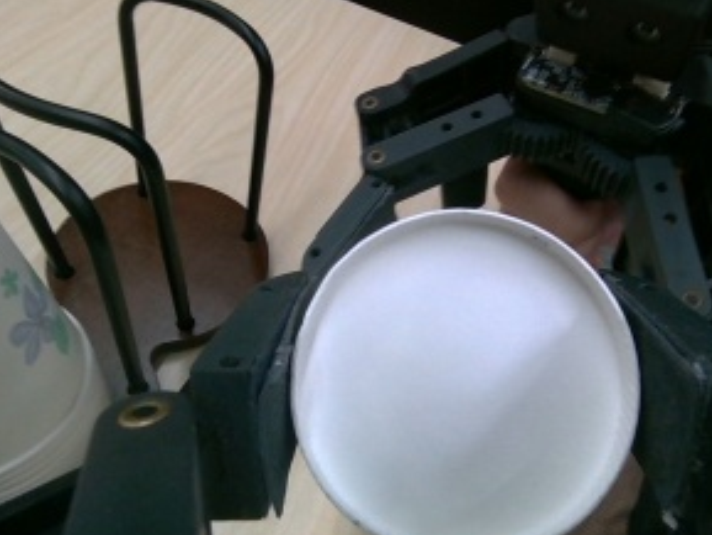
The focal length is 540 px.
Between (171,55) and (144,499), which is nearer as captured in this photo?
(144,499)

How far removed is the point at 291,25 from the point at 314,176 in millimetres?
186

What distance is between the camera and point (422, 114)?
0.577 feet

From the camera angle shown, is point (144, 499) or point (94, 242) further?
point (94, 242)

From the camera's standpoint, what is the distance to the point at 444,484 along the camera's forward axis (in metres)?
0.075

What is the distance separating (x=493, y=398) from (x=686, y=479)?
0.026 meters

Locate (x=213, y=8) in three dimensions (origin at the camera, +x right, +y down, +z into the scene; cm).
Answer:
(-5.8, -10.5, 22.4)

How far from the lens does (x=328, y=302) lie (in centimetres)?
8.1

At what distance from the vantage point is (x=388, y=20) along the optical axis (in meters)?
0.509

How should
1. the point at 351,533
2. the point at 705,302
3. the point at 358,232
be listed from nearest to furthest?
1. the point at 705,302
2. the point at 358,232
3. the point at 351,533

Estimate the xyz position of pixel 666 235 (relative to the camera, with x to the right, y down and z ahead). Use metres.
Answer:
(0.081, -0.008, 0.133)

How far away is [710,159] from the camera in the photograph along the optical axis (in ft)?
0.474

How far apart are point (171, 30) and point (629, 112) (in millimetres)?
388

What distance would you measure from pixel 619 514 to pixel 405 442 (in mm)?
327

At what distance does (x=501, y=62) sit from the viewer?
0.569 feet

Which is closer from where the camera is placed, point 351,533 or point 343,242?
point 343,242

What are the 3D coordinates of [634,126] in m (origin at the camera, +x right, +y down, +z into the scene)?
(0.079, -0.040, 0.145)

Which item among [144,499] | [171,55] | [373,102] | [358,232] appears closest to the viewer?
[144,499]

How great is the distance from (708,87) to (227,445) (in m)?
0.162

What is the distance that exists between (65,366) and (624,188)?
182 millimetres

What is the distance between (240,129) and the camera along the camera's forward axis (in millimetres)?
376

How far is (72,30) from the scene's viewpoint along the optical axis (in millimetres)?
408

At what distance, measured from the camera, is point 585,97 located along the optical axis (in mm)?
150
